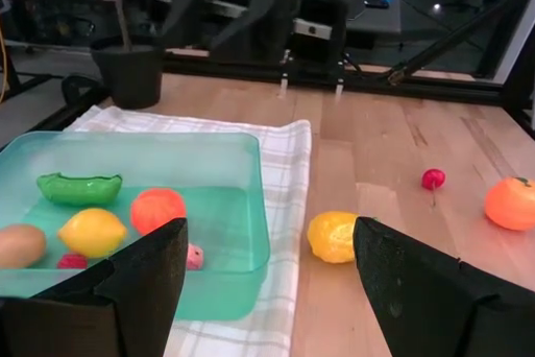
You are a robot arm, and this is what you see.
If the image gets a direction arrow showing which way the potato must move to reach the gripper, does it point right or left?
right
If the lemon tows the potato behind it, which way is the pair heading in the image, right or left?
right
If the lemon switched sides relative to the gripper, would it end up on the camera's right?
yes
